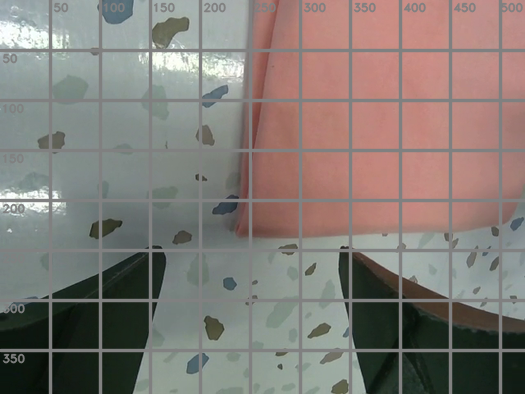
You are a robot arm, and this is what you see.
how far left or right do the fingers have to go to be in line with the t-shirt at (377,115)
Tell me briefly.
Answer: Estimate: 7.6cm to the right.
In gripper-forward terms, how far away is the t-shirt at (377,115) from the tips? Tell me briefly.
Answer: 8.6cm.
